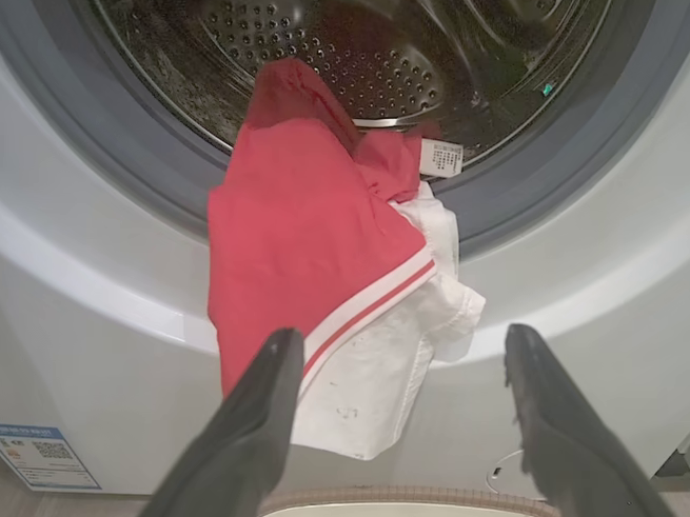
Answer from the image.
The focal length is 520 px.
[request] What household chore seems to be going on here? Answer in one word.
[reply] Laundry
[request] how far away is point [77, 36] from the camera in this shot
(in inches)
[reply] 11.0 in.
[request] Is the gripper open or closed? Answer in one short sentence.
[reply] The gripper is open.
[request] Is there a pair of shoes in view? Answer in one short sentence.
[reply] No, there are no shoes in view.
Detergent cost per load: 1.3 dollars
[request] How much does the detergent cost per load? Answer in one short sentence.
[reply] The detergent costs 1.3 dollars per load.
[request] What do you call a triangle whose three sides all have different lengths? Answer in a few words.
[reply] A scalene triangle
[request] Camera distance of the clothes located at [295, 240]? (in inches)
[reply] 11.6 in.
